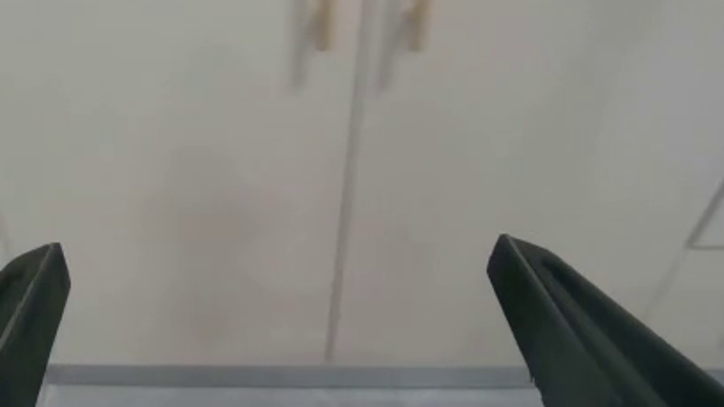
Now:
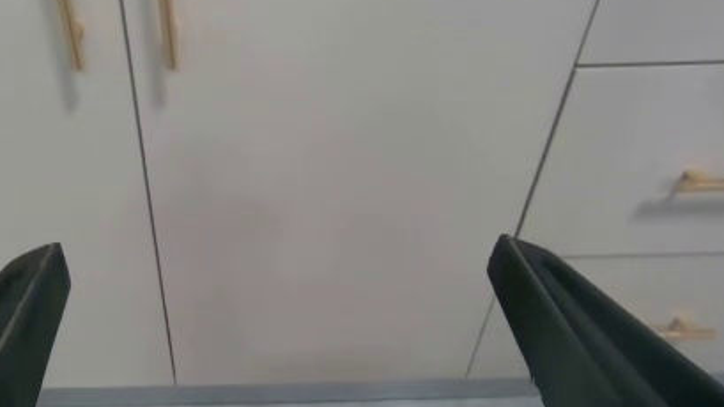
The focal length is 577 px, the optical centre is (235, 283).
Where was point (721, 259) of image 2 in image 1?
out of view
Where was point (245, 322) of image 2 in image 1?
[410, 305]
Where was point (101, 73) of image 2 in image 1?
[338, 58]
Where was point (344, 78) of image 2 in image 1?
[564, 69]
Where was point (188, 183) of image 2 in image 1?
[392, 166]
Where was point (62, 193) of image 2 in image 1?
[270, 174]
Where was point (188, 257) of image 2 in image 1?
[373, 239]
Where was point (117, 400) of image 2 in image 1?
[256, 382]
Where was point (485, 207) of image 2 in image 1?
[666, 197]
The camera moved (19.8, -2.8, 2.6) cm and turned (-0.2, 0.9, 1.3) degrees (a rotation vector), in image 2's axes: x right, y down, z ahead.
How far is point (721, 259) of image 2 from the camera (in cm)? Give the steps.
Same point in image 1: out of view, so can't triangulate
Estimated depth: about 66.1 cm
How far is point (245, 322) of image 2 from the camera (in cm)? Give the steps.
Same point in image 1: (410, 305)
Lens distortion: small
With the camera's turn undone = (410, 305) rotated by (0.2, -0.9, -1.3) degrees = (401, 299)
Parallax in x = 401 - 245 = 156 px
Pixels from centre = 401 - 235 = 166 px
Depth = (focal length * move right - pixels from centre * move ahead) / parallax = (577 * 19.8 - 166 * 2.6) / 156 = (11424.6 - 431.6) / 156 = 10993 / 156 = 70.5 cm
